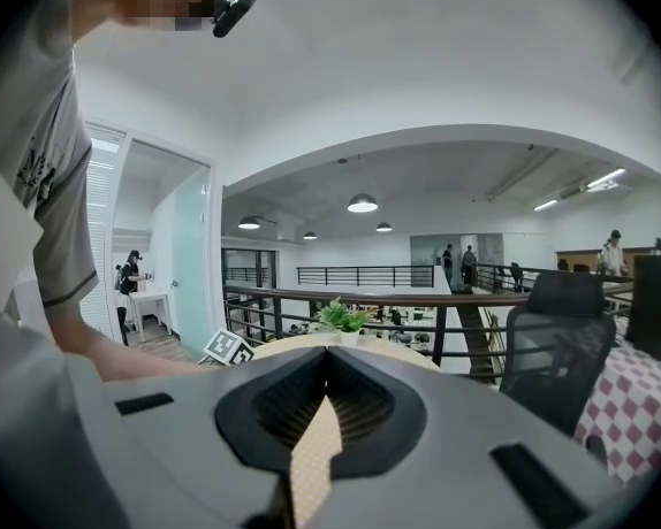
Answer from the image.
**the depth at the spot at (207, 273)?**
about 62.4 inches

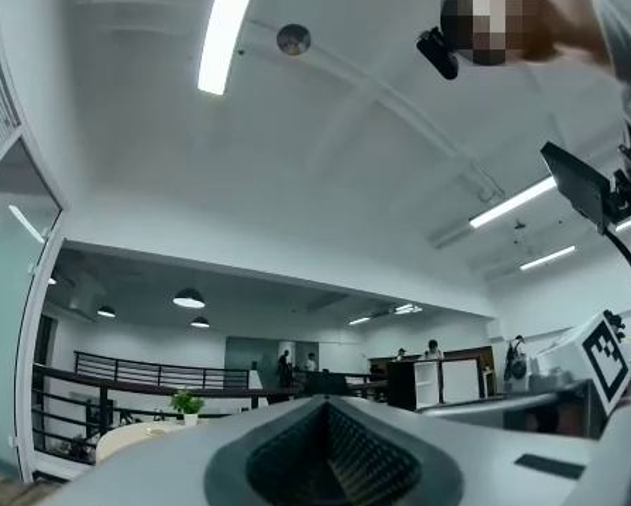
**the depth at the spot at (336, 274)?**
about 102.3 inches

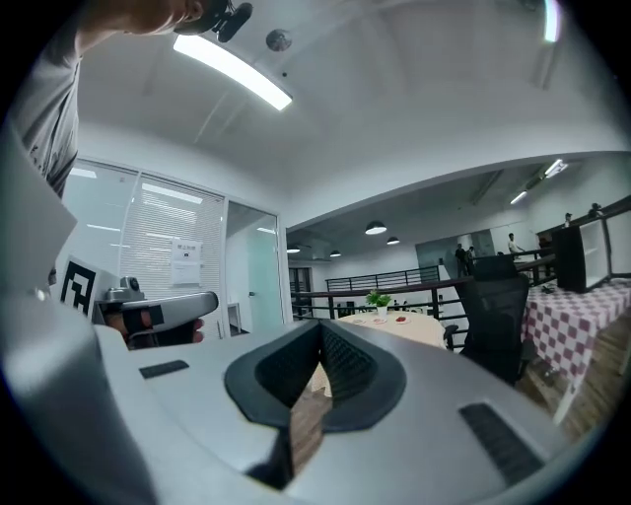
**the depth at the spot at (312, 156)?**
about 100.3 inches

